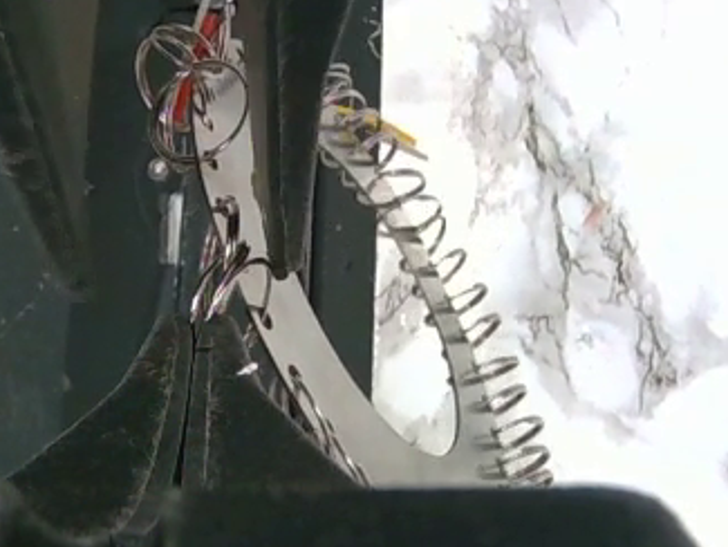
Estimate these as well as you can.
**What's the depth of the spot at pixel [583, 12] in this frame, in mm?**
382 millimetres

**How far into the scene is the spot at pixel [50, 312], counting from the camera, in mm?**
445 millimetres

**Give me the depth of the spot at pixel [534, 332]. Use mm.**
368 millimetres

**In this picture, how far from the camera is the spot at pixel [704, 104], in mm?**
361 millimetres

**How much distance separates the camera from the spot at pixel [708, 70], in mm?**
362 millimetres

**If I'm looking through this camera, how far away is the spot at pixel [706, 297], in mm?**
350 millimetres

